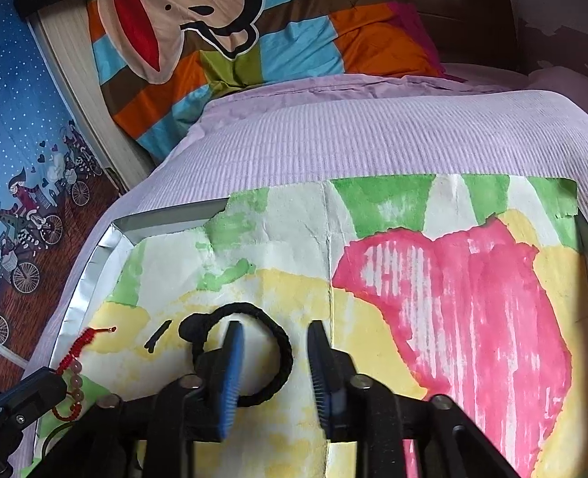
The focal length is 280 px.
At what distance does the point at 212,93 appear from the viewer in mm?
862

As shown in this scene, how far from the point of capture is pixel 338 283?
0.470 feet

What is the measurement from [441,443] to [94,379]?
0.606ft

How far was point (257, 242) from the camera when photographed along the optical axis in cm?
15.9

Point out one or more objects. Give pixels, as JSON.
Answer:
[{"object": "black braided ring", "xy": [285, 338]}]

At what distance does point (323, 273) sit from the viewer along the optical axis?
147 millimetres

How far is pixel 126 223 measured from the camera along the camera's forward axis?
0.574 feet

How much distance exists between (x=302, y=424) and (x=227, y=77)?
1041 mm

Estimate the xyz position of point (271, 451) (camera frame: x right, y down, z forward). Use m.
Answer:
(-0.008, 0.097, 0.099)

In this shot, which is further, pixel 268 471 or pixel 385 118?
pixel 385 118

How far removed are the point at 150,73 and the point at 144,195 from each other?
2.890 feet

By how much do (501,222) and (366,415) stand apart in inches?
5.35

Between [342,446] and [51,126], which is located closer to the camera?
[342,446]

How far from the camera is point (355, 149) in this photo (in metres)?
0.197

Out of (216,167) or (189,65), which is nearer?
(216,167)

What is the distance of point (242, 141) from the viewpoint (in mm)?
238

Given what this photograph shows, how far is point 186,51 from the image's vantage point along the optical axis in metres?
0.765

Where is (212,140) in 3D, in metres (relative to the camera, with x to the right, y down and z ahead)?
(-0.082, -0.104, 0.266)
